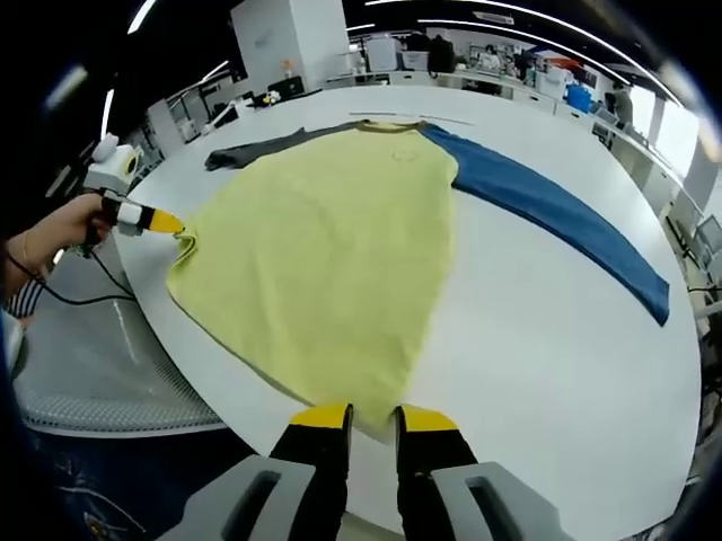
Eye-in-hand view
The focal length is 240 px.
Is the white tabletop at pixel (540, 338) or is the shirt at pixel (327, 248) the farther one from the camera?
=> shirt
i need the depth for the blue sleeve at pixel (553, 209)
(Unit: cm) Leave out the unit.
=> 18
